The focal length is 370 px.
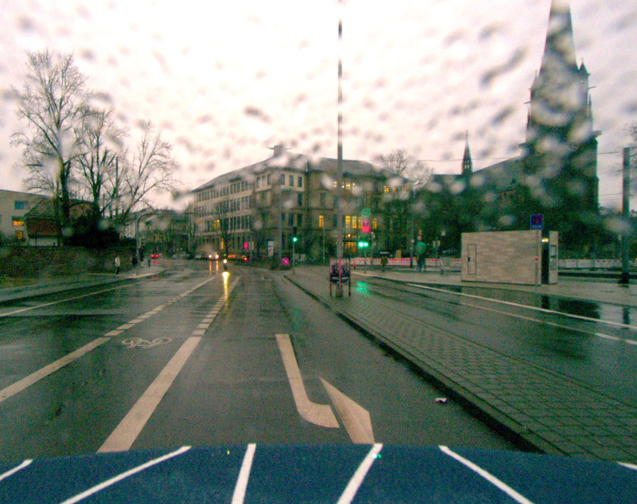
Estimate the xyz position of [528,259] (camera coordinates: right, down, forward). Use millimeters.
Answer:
(10115, 386, 20873)

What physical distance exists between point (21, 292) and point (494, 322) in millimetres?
23542

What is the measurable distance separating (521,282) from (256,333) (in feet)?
56.8

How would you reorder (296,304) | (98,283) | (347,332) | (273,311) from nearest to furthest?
(347,332) → (273,311) → (296,304) → (98,283)

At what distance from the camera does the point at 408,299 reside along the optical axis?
568 inches

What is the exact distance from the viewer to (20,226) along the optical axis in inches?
2727

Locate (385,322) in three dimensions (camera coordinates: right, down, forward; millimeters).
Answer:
(1340, 1538, 8508)

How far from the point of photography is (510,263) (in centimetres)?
2142

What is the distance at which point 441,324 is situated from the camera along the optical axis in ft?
30.5

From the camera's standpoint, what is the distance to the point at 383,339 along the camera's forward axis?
23.1 feet

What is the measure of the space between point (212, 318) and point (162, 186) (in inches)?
1182

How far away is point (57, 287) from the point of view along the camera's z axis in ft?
56.7

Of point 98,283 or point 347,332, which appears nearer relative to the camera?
point 347,332

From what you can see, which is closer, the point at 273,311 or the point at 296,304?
the point at 273,311

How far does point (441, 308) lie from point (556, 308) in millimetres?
12911

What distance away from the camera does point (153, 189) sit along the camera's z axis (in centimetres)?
3534

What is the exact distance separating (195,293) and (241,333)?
28.8 feet

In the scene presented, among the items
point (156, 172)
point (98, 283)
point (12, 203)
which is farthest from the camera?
point (12, 203)

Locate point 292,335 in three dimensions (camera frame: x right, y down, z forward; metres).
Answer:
(-0.62, 1.73, 7.73)

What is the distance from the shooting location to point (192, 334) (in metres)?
7.63

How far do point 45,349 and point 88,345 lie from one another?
75 centimetres

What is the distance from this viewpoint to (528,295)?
20955 mm
